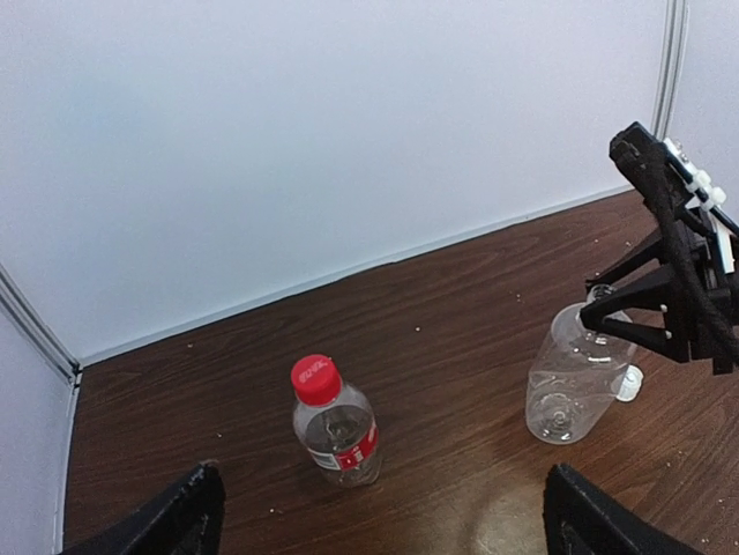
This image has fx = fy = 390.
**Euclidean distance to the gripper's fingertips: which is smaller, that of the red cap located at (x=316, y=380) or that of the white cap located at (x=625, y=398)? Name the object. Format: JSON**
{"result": "red cap"}

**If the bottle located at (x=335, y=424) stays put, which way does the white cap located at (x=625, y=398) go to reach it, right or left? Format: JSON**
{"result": "left"}

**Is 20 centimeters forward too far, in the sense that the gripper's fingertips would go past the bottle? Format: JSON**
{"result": true}

